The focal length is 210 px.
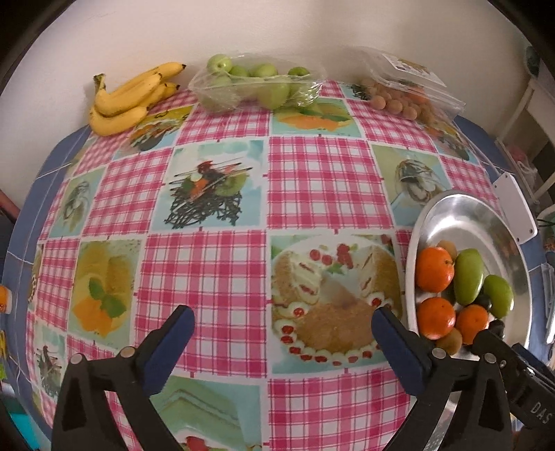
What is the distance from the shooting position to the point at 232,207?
0.195m

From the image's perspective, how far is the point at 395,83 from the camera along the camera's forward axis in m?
0.198

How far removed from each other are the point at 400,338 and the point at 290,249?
0.389 ft

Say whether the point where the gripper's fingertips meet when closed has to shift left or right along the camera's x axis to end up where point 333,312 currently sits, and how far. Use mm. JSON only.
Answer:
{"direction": "right", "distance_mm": 41}

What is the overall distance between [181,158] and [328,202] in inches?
7.05

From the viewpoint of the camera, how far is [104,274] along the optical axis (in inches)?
6.60

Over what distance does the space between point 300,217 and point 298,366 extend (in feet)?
0.414

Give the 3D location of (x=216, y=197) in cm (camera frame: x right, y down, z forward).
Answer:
(-6.3, -4.6, 20.0)

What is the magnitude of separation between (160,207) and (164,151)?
0.090m

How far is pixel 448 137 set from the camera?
0.255 meters

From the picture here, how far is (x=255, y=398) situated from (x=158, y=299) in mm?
117

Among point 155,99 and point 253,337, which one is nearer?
point 253,337

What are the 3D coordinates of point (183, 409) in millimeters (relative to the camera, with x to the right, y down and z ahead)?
(-81, 137, 123)

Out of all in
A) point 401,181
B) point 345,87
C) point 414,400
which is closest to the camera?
point 414,400

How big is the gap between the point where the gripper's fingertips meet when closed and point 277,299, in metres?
0.034

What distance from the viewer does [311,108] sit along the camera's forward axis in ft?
0.859

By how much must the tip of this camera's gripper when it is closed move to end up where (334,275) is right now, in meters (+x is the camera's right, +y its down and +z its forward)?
(0.044, -0.009, 0.039)

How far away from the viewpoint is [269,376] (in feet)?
0.456

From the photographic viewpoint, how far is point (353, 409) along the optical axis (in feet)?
0.410

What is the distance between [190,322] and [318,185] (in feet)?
0.549

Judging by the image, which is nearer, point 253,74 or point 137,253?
point 137,253

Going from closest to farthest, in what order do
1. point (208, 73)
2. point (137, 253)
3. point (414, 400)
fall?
point (414, 400), point (137, 253), point (208, 73)

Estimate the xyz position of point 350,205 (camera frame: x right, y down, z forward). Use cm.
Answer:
(6.7, -3.7, 19.6)

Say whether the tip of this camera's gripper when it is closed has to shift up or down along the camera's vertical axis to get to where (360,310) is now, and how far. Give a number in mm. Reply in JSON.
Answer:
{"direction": "down", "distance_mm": 19}

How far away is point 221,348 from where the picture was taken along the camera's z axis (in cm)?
14.7

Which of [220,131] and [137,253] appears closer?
[137,253]

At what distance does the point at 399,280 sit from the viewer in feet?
0.548
